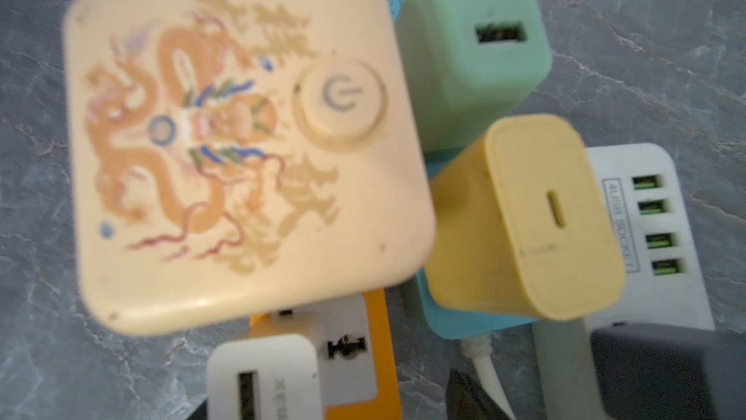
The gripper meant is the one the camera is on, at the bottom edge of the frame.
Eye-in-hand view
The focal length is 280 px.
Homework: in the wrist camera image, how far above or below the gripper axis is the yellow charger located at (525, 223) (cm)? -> up: 6.3 cm
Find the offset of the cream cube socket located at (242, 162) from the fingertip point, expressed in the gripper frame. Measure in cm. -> left: 1.7 cm, up: 7.7 cm and back: 1.6 cm
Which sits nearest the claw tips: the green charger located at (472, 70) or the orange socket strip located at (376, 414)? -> the orange socket strip
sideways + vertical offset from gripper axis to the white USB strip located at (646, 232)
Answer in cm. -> right: 11.3 cm and up: 4.1 cm
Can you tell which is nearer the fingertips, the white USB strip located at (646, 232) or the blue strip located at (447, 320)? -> the blue strip
